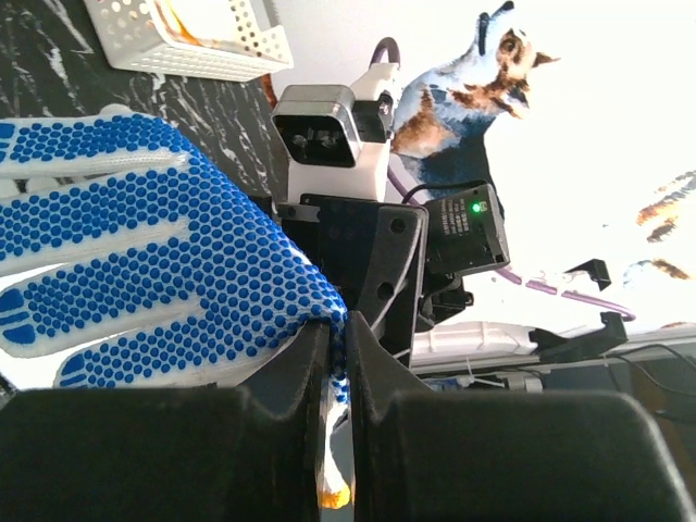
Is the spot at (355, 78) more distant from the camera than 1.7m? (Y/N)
N
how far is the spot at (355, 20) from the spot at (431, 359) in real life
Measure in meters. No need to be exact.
Approximately 0.63m
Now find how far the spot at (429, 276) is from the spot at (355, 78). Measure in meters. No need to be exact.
Approximately 0.53m
